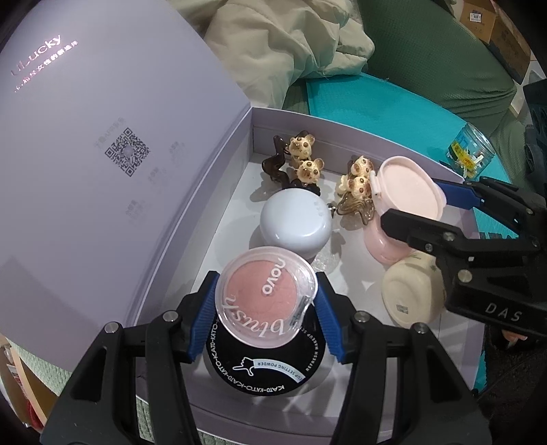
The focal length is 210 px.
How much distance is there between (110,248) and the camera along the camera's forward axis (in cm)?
7.4

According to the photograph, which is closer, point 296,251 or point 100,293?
point 100,293

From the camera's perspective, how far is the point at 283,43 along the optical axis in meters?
0.182

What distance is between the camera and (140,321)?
84 millimetres

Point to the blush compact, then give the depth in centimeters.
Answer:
[265, 291], 10.3 centimeters

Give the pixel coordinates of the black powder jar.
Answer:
[267, 370]

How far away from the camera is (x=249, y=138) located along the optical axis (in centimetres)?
17.7

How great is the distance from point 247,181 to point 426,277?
0.524 feet

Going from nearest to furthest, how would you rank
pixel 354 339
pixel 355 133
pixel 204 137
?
pixel 354 339 < pixel 204 137 < pixel 355 133

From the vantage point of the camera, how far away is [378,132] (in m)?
0.252

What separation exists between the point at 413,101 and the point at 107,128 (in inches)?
21.79

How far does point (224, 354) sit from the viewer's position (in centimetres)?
9.5

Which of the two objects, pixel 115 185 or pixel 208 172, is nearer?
pixel 115 185

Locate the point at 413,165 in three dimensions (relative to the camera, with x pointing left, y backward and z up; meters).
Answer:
(-0.110, -0.129, 0.042)

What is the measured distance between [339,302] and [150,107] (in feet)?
0.438

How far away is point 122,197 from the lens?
0.080 m

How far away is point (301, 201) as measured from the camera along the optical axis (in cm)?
13.8

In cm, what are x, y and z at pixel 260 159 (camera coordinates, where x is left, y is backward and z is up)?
(0.8, -19.9, 5.9)

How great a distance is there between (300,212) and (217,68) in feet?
0.411
